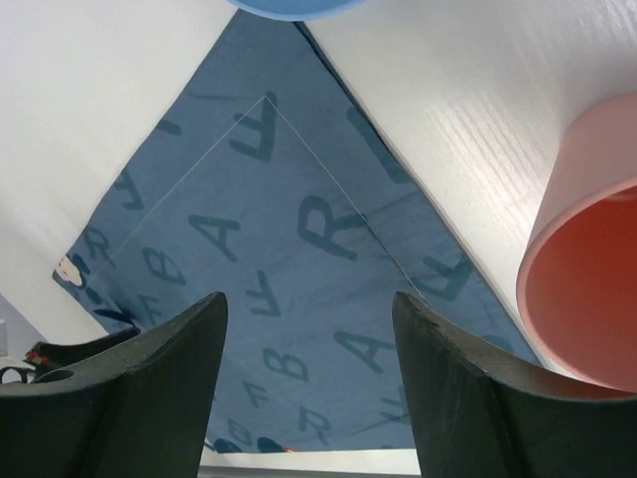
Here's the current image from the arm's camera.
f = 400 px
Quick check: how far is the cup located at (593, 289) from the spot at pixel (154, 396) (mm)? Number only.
168

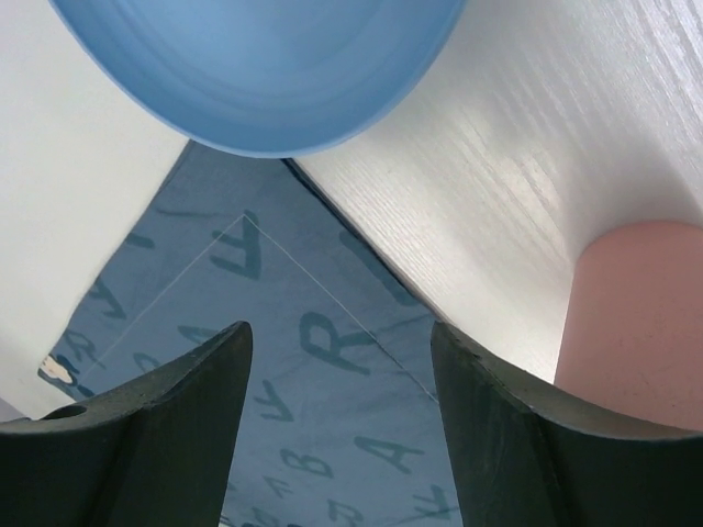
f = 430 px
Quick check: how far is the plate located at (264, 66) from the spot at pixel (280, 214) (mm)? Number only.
81

